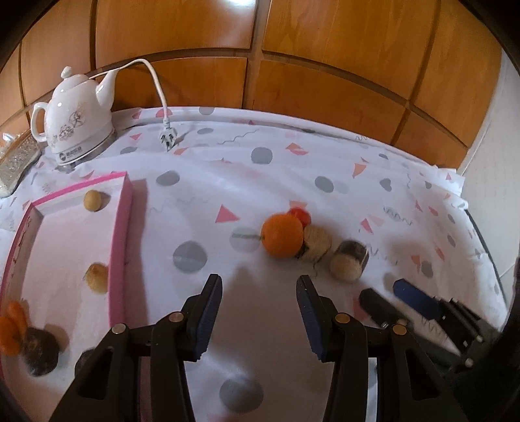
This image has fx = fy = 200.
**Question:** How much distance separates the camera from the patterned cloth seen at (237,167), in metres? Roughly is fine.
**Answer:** Estimated at 0.26 metres.

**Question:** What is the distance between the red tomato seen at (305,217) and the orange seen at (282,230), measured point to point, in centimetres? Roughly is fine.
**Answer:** approx 5 centimetres

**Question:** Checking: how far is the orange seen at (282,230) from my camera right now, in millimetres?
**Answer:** That's 168 millimetres.

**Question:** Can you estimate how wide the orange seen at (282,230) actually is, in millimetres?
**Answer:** 37 millimetres or so.

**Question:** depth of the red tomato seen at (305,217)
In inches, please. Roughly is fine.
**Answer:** About 8 inches from the camera.

